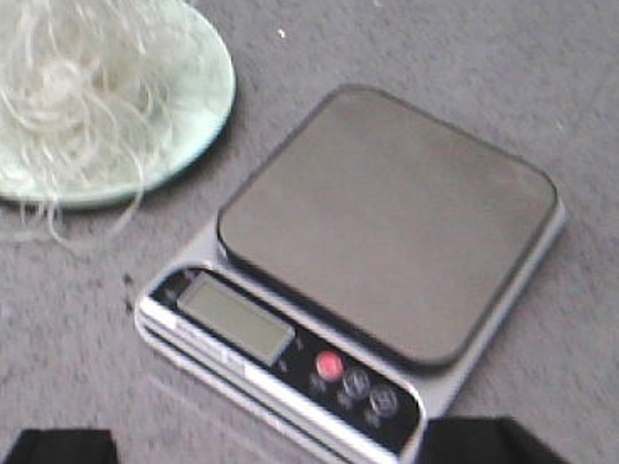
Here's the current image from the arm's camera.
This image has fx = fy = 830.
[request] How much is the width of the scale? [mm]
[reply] Around 140 millimeters across.
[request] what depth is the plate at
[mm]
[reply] It's roughly 495 millimeters from the lens.
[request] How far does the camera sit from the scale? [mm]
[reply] Close to 388 millimeters.
